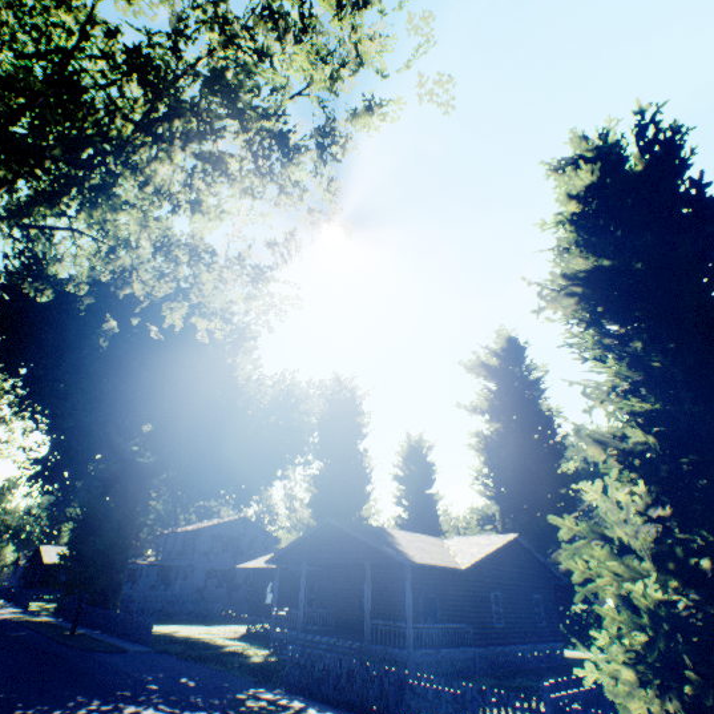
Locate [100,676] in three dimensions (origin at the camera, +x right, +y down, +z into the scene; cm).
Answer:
(-941, 1165, 1526)

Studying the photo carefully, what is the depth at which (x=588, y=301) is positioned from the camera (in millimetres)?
12022

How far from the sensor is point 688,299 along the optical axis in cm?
924

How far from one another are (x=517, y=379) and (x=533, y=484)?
1009 centimetres

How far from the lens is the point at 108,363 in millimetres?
30992

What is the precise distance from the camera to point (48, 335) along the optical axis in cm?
2977

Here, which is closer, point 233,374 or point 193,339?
point 193,339

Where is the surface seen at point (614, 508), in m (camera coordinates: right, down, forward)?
(4.83, 2.85, 8.40)

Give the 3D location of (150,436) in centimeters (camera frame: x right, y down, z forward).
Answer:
(-2033, 783, 4078)

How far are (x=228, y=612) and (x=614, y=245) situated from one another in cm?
4594

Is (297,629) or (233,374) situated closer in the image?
(297,629)

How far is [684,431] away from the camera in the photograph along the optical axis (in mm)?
9198

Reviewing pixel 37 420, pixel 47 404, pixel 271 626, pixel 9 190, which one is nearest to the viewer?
pixel 9 190

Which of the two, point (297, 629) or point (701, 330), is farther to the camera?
point (297, 629)

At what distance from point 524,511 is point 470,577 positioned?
12949 mm

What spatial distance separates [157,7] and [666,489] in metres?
13.8

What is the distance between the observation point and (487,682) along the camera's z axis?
19298mm

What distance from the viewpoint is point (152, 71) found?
5.31m

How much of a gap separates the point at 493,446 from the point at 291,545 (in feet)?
59.0

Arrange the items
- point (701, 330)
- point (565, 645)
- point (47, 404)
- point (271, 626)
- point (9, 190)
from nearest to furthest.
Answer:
point (9, 190), point (701, 330), point (271, 626), point (47, 404), point (565, 645)

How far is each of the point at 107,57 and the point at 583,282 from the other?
10.9 metres

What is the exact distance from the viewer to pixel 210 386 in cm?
2911

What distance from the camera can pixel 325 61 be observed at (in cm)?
613
